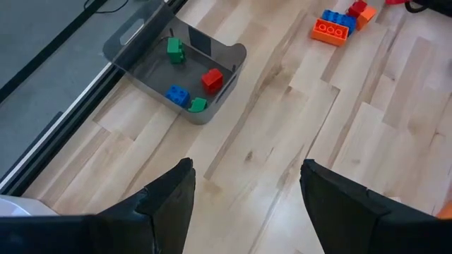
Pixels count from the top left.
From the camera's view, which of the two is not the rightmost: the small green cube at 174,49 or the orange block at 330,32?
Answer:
the small green cube
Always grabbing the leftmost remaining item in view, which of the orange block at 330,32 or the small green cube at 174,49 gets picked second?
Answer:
the orange block
